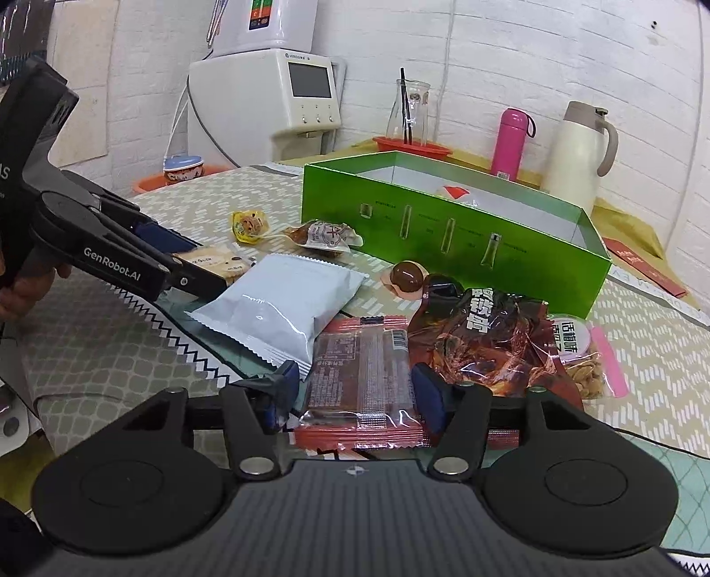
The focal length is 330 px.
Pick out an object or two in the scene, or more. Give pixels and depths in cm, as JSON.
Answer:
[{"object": "pale blue packet", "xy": [284, 306], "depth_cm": 17.9}, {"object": "brick wall", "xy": [510, 53], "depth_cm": 57.6}, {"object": "dark red wrapper", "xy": [493, 337], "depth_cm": 17.2}]

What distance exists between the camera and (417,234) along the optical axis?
26.5cm

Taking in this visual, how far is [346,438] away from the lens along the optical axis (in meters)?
0.12

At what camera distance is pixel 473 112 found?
69.3cm

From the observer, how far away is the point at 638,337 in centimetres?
23.0

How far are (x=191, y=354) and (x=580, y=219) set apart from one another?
434mm

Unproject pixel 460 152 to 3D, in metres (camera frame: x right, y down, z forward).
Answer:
(0.257, -0.337, 0.743)

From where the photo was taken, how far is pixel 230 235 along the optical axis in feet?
1.01

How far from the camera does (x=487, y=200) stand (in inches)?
16.17

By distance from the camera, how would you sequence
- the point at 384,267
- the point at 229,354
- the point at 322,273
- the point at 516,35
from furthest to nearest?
the point at 516,35, the point at 384,267, the point at 322,273, the point at 229,354

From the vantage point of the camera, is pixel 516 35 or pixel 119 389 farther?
pixel 516 35

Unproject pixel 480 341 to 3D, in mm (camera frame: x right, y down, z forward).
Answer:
(67, 29, 171)

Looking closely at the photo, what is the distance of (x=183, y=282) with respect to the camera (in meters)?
0.17

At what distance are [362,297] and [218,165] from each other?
82.3 centimetres

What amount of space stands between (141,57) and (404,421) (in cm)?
116.5

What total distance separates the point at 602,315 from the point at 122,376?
0.39 metres

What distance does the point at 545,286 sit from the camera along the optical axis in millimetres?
224

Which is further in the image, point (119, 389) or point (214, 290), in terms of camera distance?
point (214, 290)
